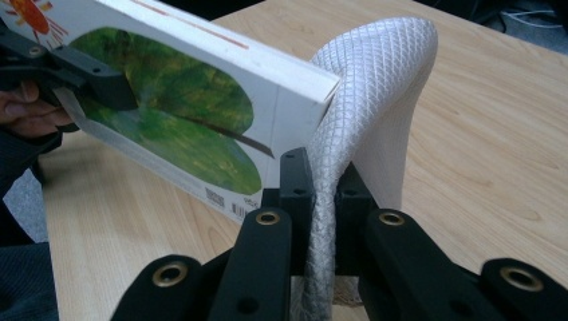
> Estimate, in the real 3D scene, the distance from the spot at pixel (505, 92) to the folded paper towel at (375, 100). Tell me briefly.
Looks like 33.9 centimeters.
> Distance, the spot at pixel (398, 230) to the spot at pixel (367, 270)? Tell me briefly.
Around 1.5 centimeters, point to point.
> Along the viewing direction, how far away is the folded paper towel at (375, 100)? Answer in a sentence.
It's about 8.8 centimeters away.
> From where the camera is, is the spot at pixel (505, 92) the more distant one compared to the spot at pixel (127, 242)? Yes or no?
yes
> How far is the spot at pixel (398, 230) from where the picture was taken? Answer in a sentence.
The depth is 6.7 centimeters.
